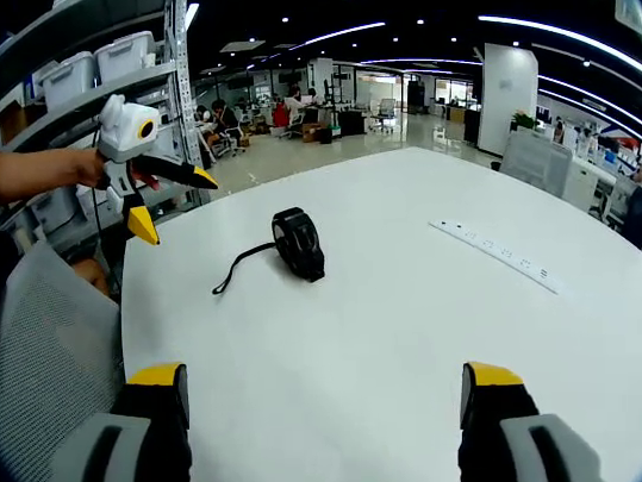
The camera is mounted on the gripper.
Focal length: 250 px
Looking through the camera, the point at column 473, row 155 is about 397 centimetres away.
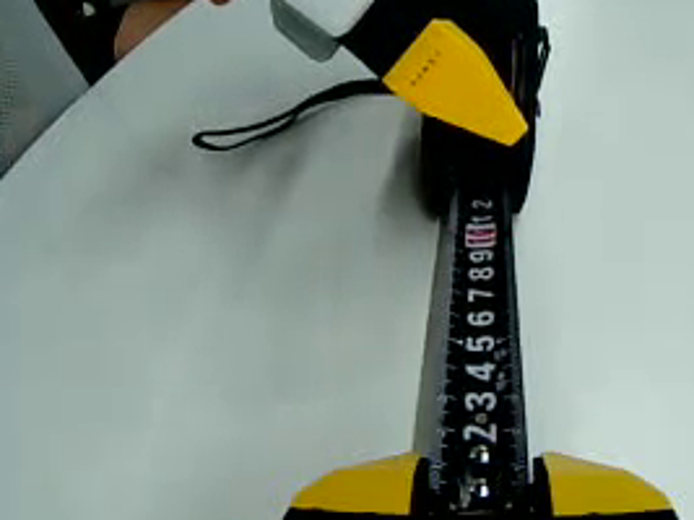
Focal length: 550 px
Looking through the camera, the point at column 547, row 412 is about 16 centimetres away.
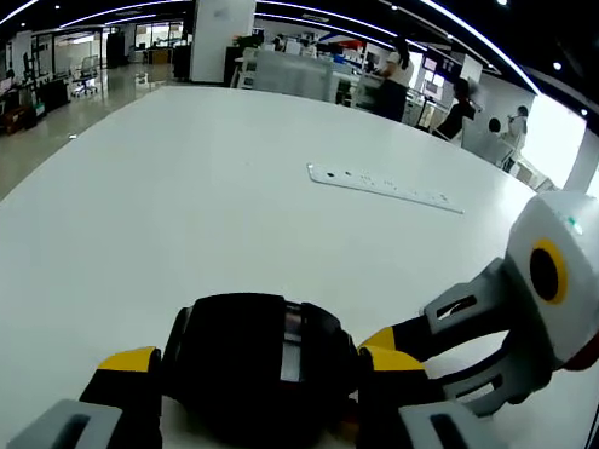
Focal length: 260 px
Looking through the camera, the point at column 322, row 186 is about 34 centimetres away.
